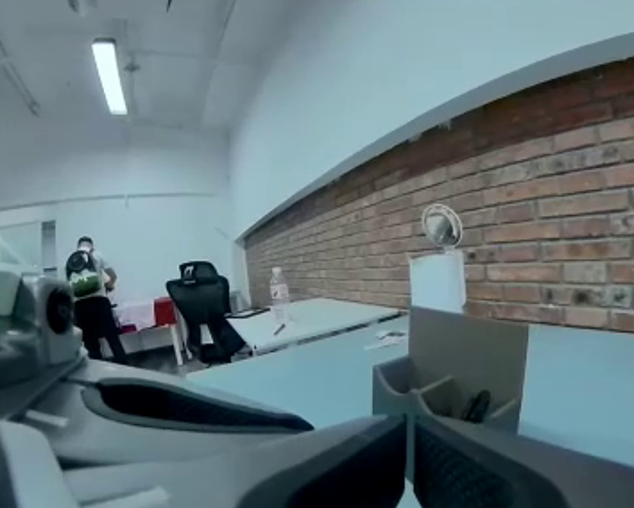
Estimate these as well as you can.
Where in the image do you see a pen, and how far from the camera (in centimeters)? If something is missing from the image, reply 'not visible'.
477,408, 13.7 centimeters
